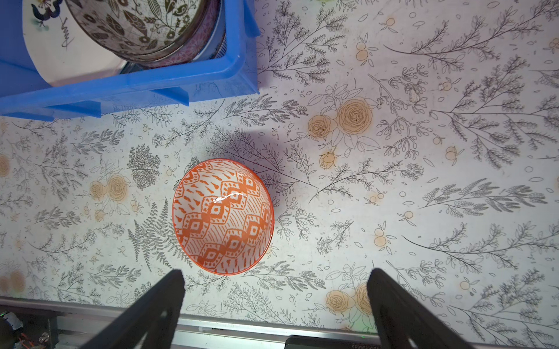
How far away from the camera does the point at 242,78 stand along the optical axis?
0.198m

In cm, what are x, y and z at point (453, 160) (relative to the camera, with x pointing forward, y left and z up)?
(21.2, -19.1, 1.0)

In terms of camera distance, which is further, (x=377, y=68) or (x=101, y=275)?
(x=101, y=275)

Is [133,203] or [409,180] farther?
[133,203]

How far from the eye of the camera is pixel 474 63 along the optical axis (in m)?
0.204

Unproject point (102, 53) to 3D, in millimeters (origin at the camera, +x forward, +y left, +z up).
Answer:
(263, 233, 146)

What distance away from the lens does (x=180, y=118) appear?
280 millimetres

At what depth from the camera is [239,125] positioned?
26.1 centimetres

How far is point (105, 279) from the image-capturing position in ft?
1.053

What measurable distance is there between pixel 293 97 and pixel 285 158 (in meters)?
0.072

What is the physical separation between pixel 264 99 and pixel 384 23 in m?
0.157

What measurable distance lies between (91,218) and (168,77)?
30.1 centimetres

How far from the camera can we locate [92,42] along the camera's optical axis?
26.7 cm

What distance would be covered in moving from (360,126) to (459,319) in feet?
0.749

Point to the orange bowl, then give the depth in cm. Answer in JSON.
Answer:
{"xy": [223, 216], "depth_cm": 25.7}

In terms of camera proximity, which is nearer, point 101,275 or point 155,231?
point 155,231

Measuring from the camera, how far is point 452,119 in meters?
0.210

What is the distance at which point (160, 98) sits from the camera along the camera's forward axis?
0.238 meters
